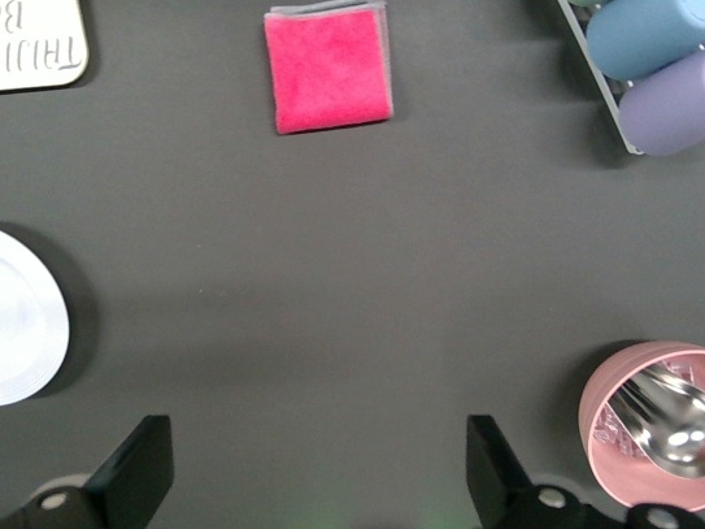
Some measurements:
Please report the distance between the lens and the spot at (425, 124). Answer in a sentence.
The camera is 53.5 cm from the spot at (425, 124).

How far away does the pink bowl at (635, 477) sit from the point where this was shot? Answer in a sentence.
The camera is 58.2 cm from the pink bowl at (635, 477).

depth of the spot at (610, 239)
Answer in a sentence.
The depth is 57.1 cm.

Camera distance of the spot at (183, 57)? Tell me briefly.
Approximately 51.3 cm.

